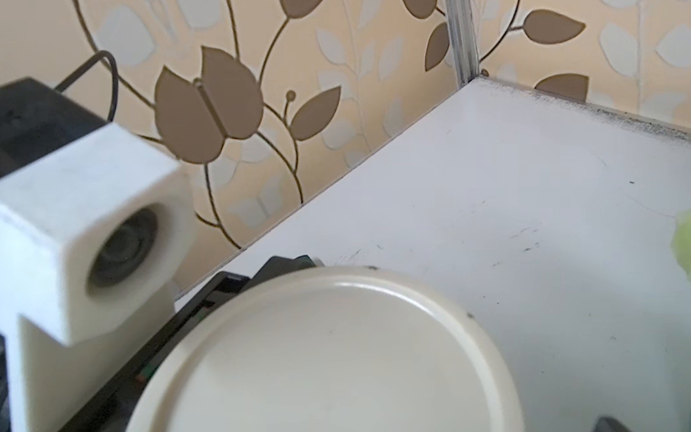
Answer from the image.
<question>From where this photo was taken, how far away is the surface at [520, 67]?
Options: 755 millimeters | 381 millimeters</question>
<answer>755 millimeters</answer>
<question>What's farther from the viewpoint: the beige lid at [319, 422] or the surface at [350, 282]?
Options: the beige lid at [319, 422] | the surface at [350, 282]</question>
<answer>the surface at [350, 282]</answer>
<question>what depth is the surface at [195, 134] at
Options: 627 millimeters | 163 millimeters | 255 millimeters | 400 millimeters</question>
<answer>627 millimeters</answer>
<question>What distance is there between the surface at [350, 282] and the beige lid at [319, 422]?
Options: 33 millimeters | 47 millimeters</question>
<answer>33 millimeters</answer>
<question>distance the surface at [520, 67] and the surface at [375, 343]
Options: 1396 millimeters | 770 millimeters</question>
<answer>770 millimeters</answer>
<question>How much distance lies between the surface at [170, 359] and the surface at [511, 195], point to point?
Options: 876 millimeters | 547 millimeters</question>
<answer>547 millimeters</answer>
<question>Check whether the distance from the camera to the surface at [511, 195] exceeds 300 millimeters.
Options: No | Yes</question>
<answer>Yes</answer>
